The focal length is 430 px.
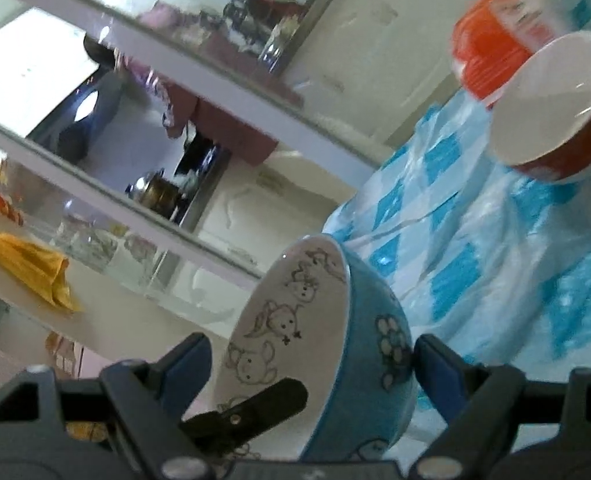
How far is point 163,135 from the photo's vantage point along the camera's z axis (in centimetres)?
220.9

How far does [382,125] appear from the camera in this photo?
0.581 m

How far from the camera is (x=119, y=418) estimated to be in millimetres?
70

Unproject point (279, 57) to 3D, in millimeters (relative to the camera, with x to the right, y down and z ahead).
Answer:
(-22, -241, 537)

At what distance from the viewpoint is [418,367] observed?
124 mm

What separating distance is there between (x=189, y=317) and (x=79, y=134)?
48.11 inches

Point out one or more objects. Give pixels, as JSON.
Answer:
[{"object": "red bowl", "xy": [565, 112]}]

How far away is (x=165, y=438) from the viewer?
6.5 centimetres

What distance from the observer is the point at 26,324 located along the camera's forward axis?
139.3cm

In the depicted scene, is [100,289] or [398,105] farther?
[100,289]

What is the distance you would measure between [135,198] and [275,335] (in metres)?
1.649

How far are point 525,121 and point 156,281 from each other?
1.029 metres

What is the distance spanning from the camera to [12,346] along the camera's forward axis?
1331mm

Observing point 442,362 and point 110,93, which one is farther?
point 110,93

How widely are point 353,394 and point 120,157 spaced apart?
7.024 ft

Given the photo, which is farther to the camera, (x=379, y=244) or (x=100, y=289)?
(x=100, y=289)

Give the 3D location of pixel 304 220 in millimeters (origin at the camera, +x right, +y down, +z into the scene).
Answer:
(36, -79, 1799)

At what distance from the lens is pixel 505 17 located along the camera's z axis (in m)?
0.295
